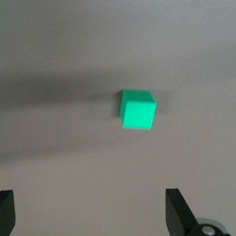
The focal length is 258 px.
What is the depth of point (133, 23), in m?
0.290
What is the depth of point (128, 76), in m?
0.318
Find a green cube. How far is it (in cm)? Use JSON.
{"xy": [137, 109], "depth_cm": 30.2}
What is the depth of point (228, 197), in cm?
42.7
